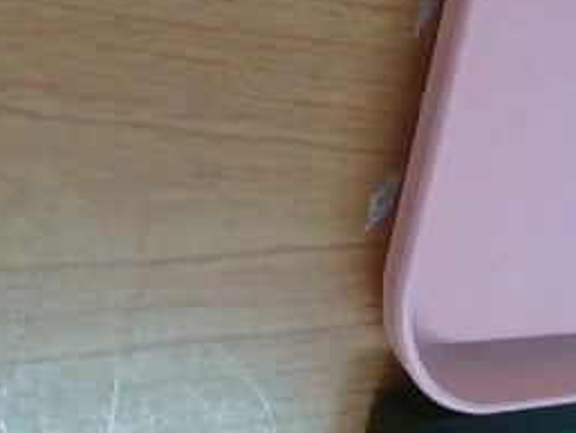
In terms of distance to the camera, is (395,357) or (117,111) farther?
(395,357)

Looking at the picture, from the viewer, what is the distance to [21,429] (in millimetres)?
157

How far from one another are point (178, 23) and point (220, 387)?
73 mm

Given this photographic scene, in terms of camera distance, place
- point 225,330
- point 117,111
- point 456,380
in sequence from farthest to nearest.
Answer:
point 456,380, point 225,330, point 117,111

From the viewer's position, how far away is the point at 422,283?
0.193 m

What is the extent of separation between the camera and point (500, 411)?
0.670 ft

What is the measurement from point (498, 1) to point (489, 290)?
0.066 metres

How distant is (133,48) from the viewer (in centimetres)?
14.4

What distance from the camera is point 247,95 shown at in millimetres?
158

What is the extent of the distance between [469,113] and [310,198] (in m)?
0.039

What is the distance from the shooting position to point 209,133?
6.18 inches

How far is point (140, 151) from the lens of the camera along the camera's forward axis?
0.151 meters

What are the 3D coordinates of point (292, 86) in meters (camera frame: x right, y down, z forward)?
(0.001, -0.024, 0.163)

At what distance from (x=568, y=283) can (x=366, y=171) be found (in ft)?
0.231

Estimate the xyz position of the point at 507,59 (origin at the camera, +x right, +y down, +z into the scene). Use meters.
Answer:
(0.046, -0.033, 0.185)

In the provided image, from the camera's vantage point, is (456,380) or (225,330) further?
(456,380)

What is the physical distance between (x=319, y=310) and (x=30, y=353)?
60mm

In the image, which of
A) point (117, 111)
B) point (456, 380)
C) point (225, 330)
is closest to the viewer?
point (117, 111)

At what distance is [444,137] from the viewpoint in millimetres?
174

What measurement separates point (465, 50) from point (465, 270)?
0.173 ft

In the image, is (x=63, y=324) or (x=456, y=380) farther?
(x=456, y=380)

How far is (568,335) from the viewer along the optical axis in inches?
8.84

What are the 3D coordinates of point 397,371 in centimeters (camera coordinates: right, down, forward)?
(2.4, 3.4, 20.1)
